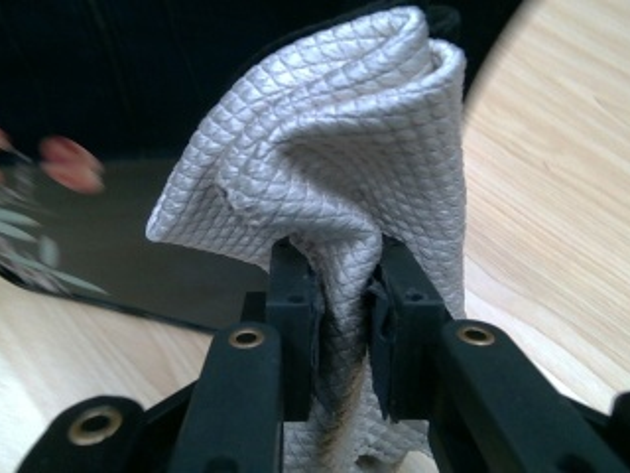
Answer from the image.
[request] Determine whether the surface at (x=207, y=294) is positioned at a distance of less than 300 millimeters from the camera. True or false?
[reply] true
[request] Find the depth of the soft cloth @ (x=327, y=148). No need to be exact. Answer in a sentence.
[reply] The soft cloth @ (x=327, y=148) appears at a camera distance of 79 millimeters.
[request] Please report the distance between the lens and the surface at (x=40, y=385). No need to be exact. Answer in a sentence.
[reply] The estimated depth of the surface at (x=40, y=385) from the camera is 155 millimeters.
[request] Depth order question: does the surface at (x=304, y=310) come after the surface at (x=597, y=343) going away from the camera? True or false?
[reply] false
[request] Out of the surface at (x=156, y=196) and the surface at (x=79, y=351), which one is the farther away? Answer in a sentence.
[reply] Checking the surface at (x=156, y=196) against the surface at (x=79, y=351), the farther from the camera turns out to be the surface at (x=79, y=351).
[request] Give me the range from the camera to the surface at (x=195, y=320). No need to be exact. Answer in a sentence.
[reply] The distance between the camera and the surface at (x=195, y=320) comes out to 168 millimeters.
